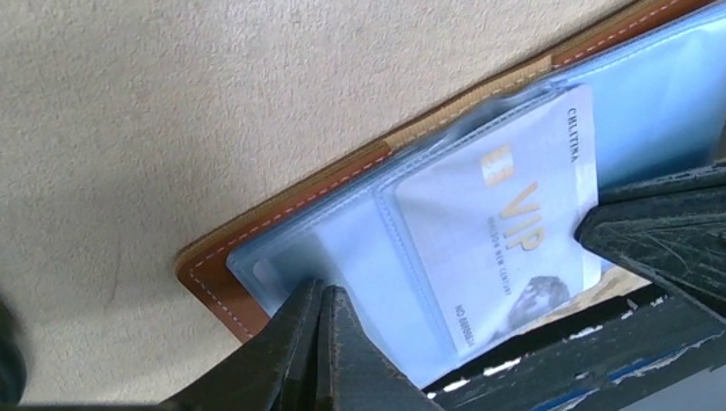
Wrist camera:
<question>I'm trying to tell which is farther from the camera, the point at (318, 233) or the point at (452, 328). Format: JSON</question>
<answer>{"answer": "point at (452, 328)"}</answer>
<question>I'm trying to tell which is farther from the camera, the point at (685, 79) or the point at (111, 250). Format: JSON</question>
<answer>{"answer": "point at (685, 79)"}</answer>
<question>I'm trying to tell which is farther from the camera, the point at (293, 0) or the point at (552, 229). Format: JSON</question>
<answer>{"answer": "point at (552, 229)"}</answer>
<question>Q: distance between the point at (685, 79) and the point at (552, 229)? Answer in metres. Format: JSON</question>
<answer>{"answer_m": 0.053}</answer>
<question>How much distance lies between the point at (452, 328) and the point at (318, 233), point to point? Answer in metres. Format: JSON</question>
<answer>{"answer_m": 0.068}</answer>
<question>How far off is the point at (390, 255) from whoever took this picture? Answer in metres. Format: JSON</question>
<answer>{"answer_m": 0.151}</answer>
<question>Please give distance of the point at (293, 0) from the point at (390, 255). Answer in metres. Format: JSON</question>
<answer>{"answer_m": 0.071}</answer>
